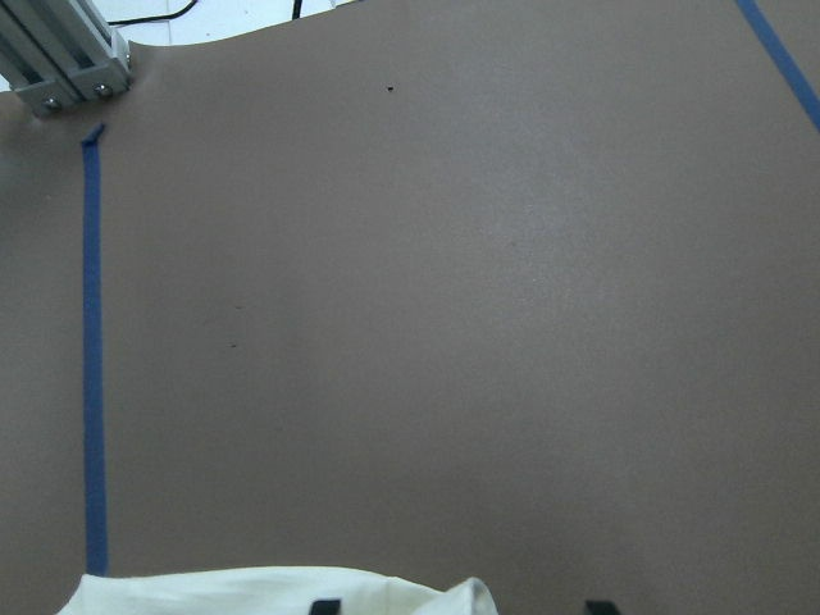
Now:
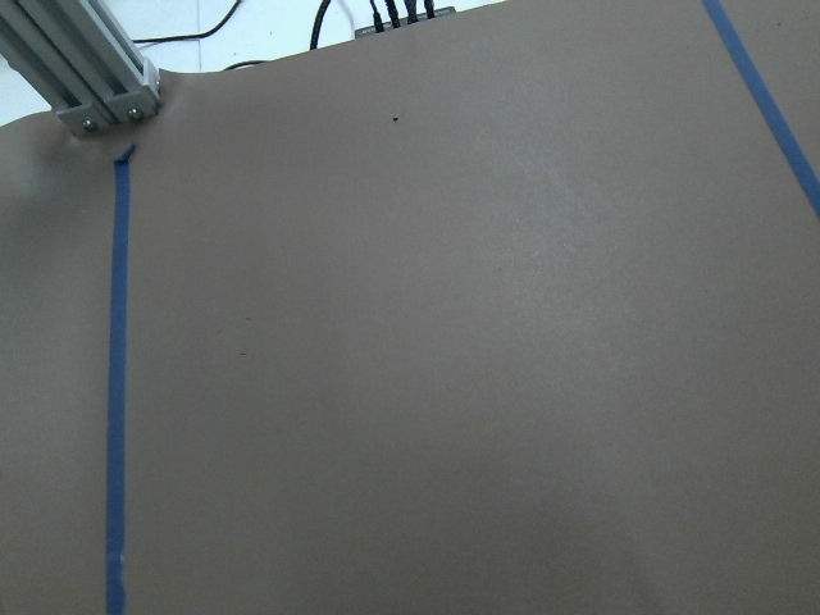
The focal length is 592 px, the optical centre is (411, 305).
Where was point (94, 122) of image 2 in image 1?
[57, 100]
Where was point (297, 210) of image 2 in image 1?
[288, 189]
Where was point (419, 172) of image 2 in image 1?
[419, 144]
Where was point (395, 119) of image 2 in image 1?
[390, 89]
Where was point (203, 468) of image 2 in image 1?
[194, 473]
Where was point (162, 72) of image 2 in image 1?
[132, 44]
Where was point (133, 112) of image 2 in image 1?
[101, 88]
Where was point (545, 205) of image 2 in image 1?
[557, 175]
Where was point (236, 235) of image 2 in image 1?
[221, 217]
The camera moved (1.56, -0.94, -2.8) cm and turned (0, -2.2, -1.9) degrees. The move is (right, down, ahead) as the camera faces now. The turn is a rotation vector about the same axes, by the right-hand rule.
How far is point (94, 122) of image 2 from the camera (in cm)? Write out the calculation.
Match in image 1: (57, 100)
Lens distortion: small
With the camera's turn undone = (57, 100) rotated by (0, 2.2, 1.9) degrees = (94, 93)
Shift in y = 93 - 122 = -29 px
Pixels from centre = 93 - 305 = -212 px
Depth = (focal length · move down - pixels from centre · move ahead) / shift = (592 · (-0.94) - (-212) · (-2.8)) / (-29) = (-556.48 - 593.6) / (-29) = -1150.08 / (-29) = 39.7 cm
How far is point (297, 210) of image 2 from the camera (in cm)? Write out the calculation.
Match in image 1: (288, 189)
Lens distortion: small
With the camera's turn undone = (288, 189) rotated by (0, 2.2, 1.9) degrees = (315, 186)
Shift in y = 186 - 210 = -24 px
Pixels from centre = 186 - 305 = -119 px
Depth = (focal length · move down - pixels from centre · move ahead) / shift = (592 · (-0.94) - (-119) · (-2.8)) / (-24) = (-556.48 - 333.2) / (-24) = -889.68 / (-24) = 37.1 cm
